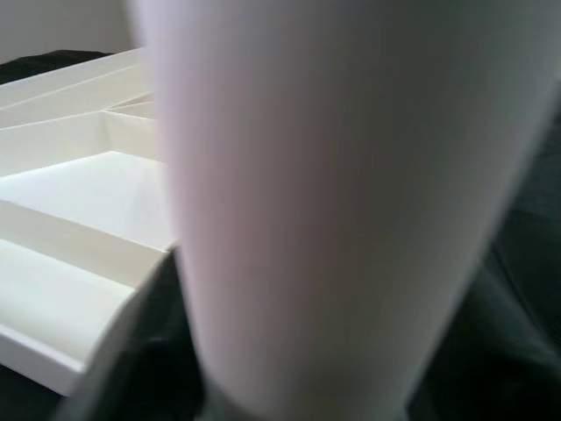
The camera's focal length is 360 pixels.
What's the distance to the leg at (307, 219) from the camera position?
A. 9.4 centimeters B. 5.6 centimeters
B.
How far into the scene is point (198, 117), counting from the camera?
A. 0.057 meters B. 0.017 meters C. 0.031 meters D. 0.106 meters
A.
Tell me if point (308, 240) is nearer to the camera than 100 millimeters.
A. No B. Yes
B.
